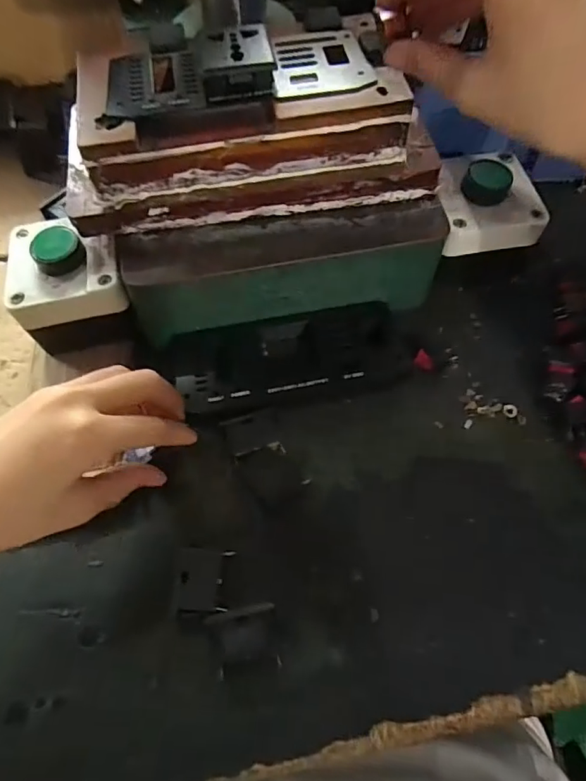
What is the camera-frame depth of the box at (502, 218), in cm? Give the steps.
Edge pixels: (441, 206), (546, 206)
Real size parallel to the image plane ~ 6.7 cm
Size in pixels = 546 - 441 = 105 px
Focal length ~ 510 px
Distance from the camera = focal length * real size / size in pixels = 510 * 6.7 / 105 = 32.5 cm
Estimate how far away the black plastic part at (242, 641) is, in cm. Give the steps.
Edge pixels: (204, 626), (275, 611)
Real size parallel to the image plane ~ 3.6 cm
Size in pixels = sqrt((275 - 204)**2 + (626 - 611)**2) = 73 px
Distance from the camera = focal length * real size / size in pixels = 510 * 3.6 / 73 = 25.2 cm
